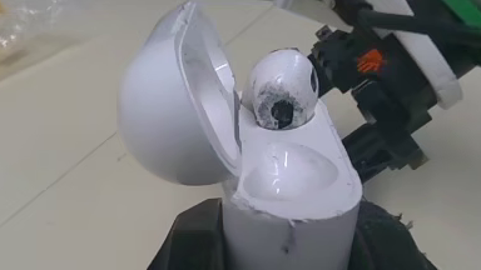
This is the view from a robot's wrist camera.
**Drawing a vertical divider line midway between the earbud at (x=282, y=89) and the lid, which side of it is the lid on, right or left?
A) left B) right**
A)

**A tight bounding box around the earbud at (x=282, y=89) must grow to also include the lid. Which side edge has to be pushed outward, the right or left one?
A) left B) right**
A)

